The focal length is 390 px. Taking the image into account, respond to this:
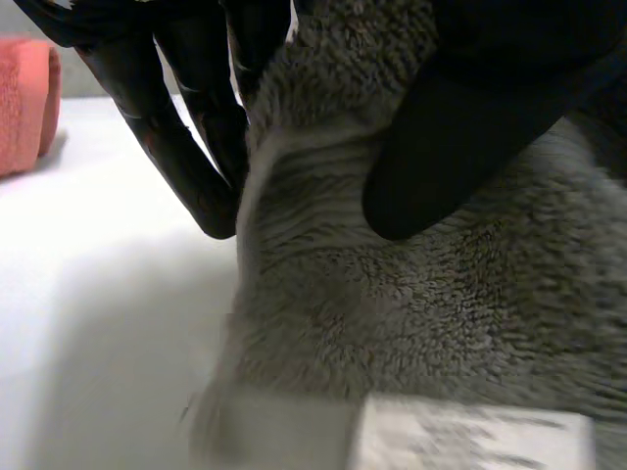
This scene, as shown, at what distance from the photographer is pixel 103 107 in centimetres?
47.5

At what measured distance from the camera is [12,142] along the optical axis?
0.242 m

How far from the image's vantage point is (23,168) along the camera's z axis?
0.260m
